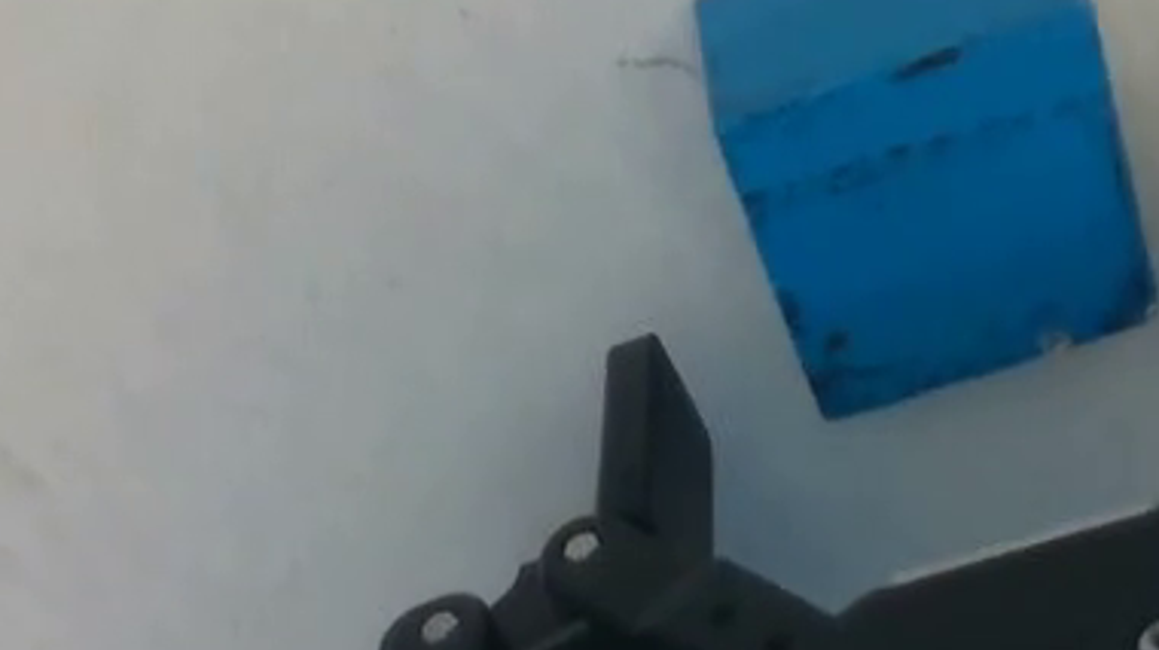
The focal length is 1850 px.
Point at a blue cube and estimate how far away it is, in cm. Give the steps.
Location: (922, 138)
Opposite edges: (746, 208), (1107, 88)
Size in the image = √((1107 − 746)² + (208 − 88)²) = 380 px
True size ≈ 4.8 cm
Distance from the camera = focal length × true size / size in the image = 1850 × 4.8 / 380 = 23.4 cm
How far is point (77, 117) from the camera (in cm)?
28.0
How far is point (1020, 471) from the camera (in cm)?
32.9
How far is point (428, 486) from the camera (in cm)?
32.2
